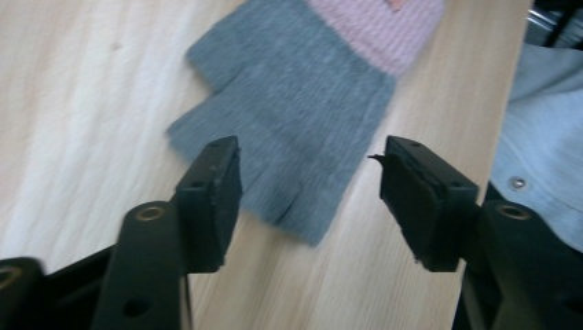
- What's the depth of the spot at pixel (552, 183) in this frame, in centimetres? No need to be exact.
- ~20 cm
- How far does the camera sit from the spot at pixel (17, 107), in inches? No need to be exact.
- ~6 in
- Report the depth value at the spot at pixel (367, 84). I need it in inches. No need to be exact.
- ~7 in
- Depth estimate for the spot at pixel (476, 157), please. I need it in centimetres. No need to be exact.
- ~19 cm
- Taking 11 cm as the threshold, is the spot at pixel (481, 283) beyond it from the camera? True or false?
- false
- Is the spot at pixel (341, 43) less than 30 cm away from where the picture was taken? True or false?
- true
